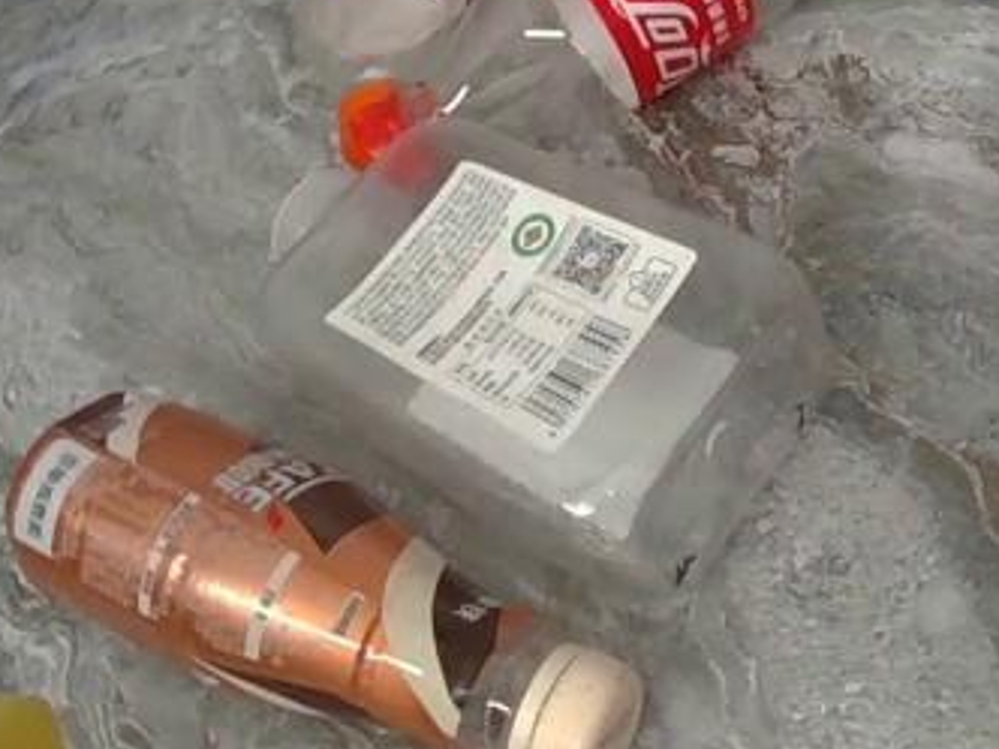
Relative to the orange bottle at (197, 536), is the camera's pointing error a rightward one?
=> yes
To set a cup down right next to the orange bottle at (197, 536), which side of the image should it go on, right or left?
=> left
